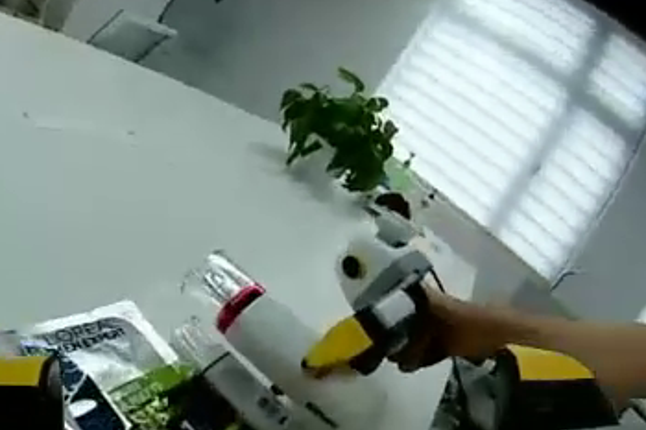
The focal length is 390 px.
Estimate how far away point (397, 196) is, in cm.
161.4
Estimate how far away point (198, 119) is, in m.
1.007
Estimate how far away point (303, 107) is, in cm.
111.9
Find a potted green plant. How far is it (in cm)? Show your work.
Location: (322, 119)
Edge pixels: (282, 103), (391, 146)
Span in the image = √((391 - 282)² + (146 - 103)²) = 117 px
True span ≈ 35.1 cm
Depth = focal length × true span / span in the image = 390 × 35.1 / 117 = 117.0 cm
